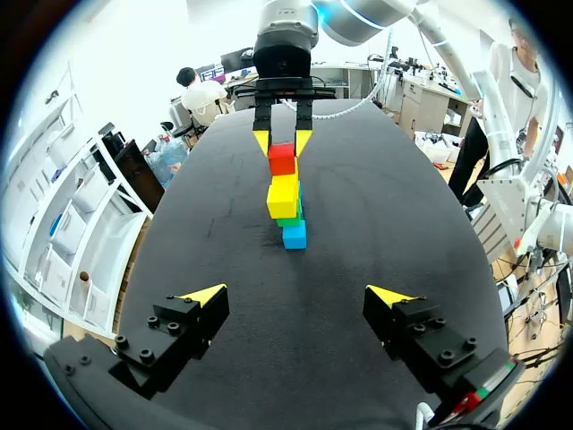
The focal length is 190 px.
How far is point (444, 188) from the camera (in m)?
0.31
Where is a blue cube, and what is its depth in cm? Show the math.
Location: (293, 235)
Opposite edges: (283, 234), (305, 234)
Span in pixels = 305 - 283 = 22 px
Actual span ≈ 3.0 cm
Depth = focal length × actual span / span in pixels = 190 × 3.0 / 22 = 25.9 cm
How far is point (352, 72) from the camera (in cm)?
198.8
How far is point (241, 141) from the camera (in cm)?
50.8
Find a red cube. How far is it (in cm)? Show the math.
Location: (281, 154)
Opposite edges: (269, 160), (295, 158)
Span in pixels = √((295 - 269)² + (160 - 158)²) = 26 px
Actual span ≈ 3.1 cm
Depth = focal length × actual span / span in pixels = 190 × 3.1 / 26 = 22.7 cm
